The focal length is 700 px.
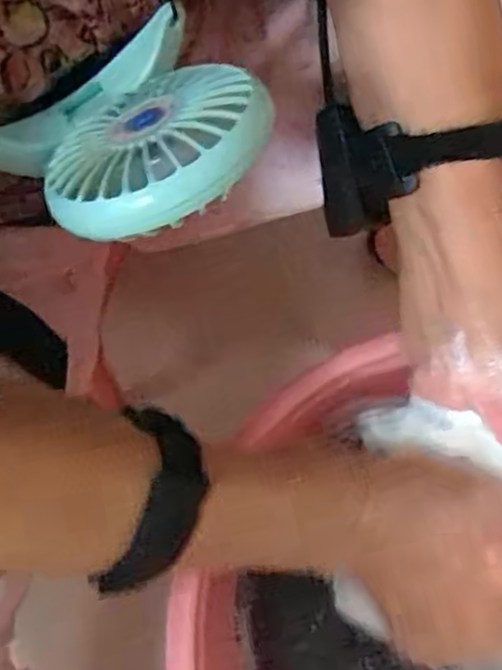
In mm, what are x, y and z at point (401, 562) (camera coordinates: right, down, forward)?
(65, 97, 308)

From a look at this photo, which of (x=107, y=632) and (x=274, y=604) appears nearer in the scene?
(x=274, y=604)

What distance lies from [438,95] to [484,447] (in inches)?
6.38

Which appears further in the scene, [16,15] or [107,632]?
[107,632]

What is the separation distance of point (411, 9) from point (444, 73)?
0.032m

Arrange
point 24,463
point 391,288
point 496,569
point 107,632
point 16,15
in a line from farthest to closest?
point 391,288 > point 107,632 > point 496,569 > point 24,463 > point 16,15

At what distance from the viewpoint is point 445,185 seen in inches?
12.58

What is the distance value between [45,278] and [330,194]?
6.70 inches

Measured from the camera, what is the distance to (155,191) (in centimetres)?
20.8

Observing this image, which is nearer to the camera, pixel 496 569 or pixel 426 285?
pixel 496 569

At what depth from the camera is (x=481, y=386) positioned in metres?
0.322

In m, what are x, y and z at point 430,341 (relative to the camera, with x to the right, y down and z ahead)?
(0.086, 0.003, 0.337)

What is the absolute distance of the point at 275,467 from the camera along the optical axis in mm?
326

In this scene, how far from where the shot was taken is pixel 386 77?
12.49 inches

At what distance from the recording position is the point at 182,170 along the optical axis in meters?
0.207

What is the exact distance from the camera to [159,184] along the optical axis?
20.8 centimetres

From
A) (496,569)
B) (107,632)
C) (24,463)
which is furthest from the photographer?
(107,632)

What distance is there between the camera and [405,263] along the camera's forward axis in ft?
1.138

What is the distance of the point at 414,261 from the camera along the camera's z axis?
34.2 centimetres

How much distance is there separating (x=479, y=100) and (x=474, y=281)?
82 millimetres

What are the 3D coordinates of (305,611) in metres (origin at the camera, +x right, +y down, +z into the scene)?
(0.035, 0.179, 0.467)

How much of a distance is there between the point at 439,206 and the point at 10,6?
0.654 ft

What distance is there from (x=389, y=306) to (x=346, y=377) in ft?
1.123
